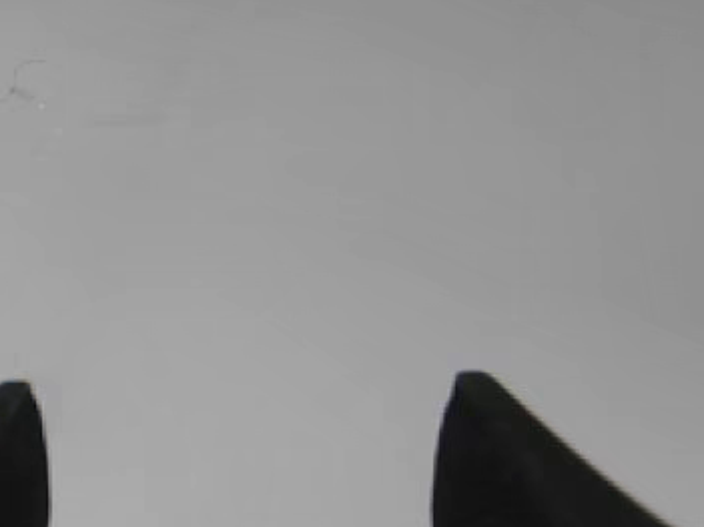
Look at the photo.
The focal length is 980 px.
### What's the distance from my viewpoint to the point at (113, 73)?
A) 100 mm
B) 211 mm
C) 47 mm
D) 448 mm
D) 448 mm

### Any idea how far the point at (634, 303) is from the point at (530, 421)?
A) 489 mm
B) 310 mm
B) 310 mm

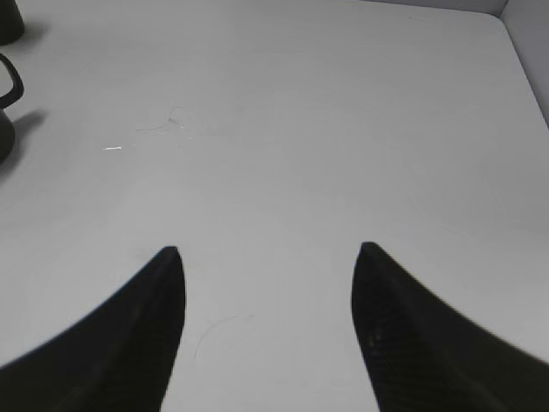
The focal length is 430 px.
### What's the distance from my viewpoint to the point at (157, 40)?
A) 755 mm
B) 525 mm
C) 1085 mm
B) 525 mm

### Any idea how far the point at (157, 40) is from the point at (336, 60)?
A) 75 mm
B) 129 mm
C) 223 mm
D) 384 mm
C) 223 mm

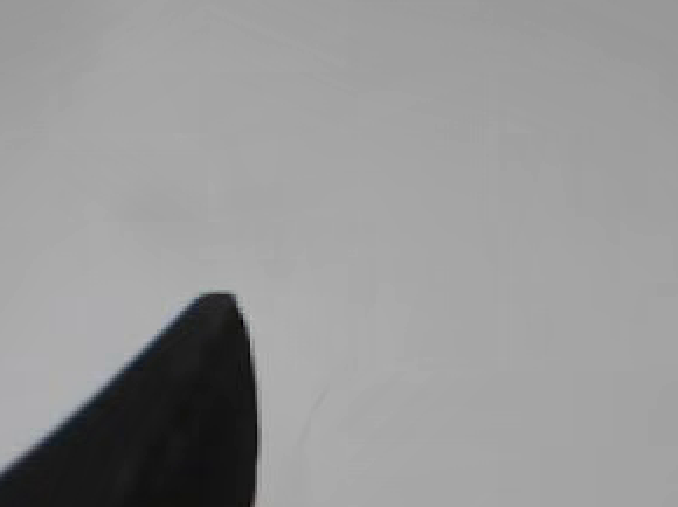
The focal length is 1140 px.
### What's the distance from my viewpoint to the point at (52, 489)?
A) 737 mm
B) 361 mm
C) 87 mm
D) 177 mm
C) 87 mm

### Any idea how far the point at (499, 332) is from the point at (134, 19)?
A) 62 mm
B) 39 mm
C) 158 mm
D) 99 mm
C) 158 mm

